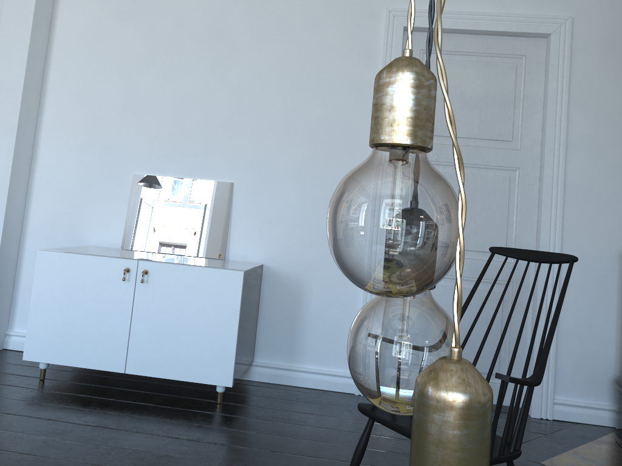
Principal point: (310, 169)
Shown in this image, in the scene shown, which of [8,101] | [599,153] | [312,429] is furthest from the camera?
[8,101]

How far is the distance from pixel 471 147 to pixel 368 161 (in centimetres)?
331

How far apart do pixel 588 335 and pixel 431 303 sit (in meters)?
3.40

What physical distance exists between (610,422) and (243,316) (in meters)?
5.72

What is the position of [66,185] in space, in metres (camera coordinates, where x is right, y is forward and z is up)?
(-1.67, 3.65, -0.11)

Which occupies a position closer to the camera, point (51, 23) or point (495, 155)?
point (495, 155)

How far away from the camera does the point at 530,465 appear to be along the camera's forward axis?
2.50 m

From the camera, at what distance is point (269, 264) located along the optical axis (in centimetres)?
345

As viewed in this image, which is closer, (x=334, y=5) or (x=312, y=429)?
(x=312, y=429)

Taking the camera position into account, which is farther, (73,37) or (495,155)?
(73,37)

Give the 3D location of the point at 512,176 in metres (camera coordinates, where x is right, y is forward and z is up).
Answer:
(1.29, 3.41, -0.04)

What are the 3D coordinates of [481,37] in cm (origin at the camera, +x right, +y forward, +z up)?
(112, 351, 86)

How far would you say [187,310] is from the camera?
2.91 metres

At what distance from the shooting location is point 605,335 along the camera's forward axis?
3197 mm

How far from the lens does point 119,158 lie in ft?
11.9

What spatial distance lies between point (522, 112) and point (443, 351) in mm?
3397

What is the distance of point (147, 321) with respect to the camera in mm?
2930

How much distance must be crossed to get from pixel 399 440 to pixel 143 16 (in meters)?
3.09

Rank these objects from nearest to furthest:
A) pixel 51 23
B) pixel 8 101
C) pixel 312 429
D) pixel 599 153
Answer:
pixel 312 429
pixel 599 153
pixel 8 101
pixel 51 23

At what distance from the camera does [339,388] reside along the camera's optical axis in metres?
3.31

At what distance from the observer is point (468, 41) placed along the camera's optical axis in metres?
3.51

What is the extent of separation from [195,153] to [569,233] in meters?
2.42

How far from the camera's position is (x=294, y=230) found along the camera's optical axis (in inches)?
136
